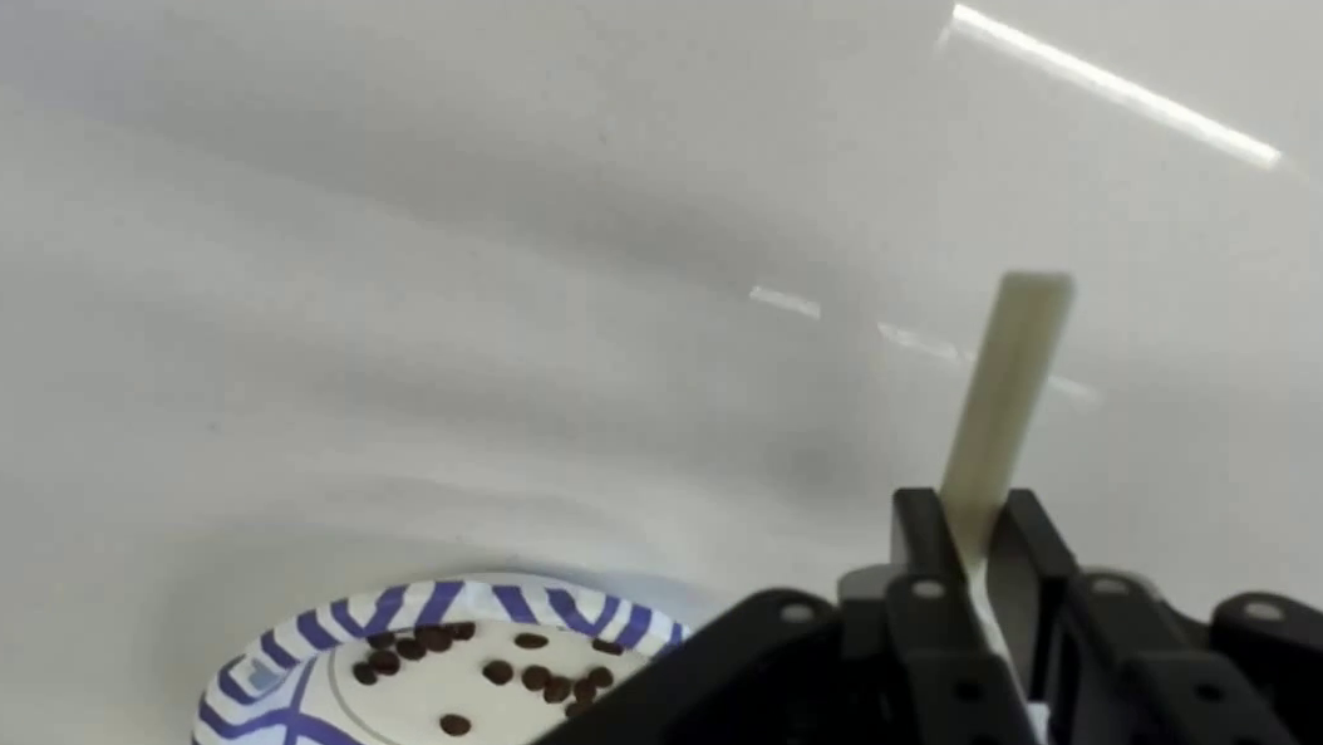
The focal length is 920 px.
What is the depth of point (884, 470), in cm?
25.1
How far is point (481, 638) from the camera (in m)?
0.269
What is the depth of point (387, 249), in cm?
19.4
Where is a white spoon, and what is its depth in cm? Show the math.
Position in the image: (1011, 391)
Edges: (963, 407), (1027, 427)
Size in the image = √((1027 - 963)² + (427 - 407)²) = 67 px
Actual size ≈ 1.1 cm
Distance from the camera = focal length · actual size / size in the image = 920 · 1.1 / 67 = 15.1 cm
